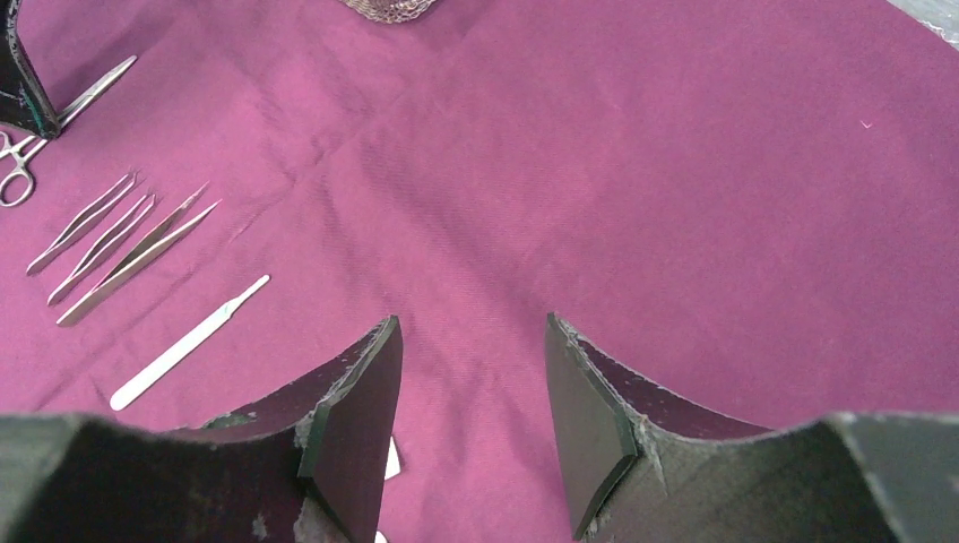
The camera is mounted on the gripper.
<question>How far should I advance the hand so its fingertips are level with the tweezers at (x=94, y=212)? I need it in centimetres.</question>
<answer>15.9 cm</answer>
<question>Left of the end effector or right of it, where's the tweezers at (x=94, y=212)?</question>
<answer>Left</answer>
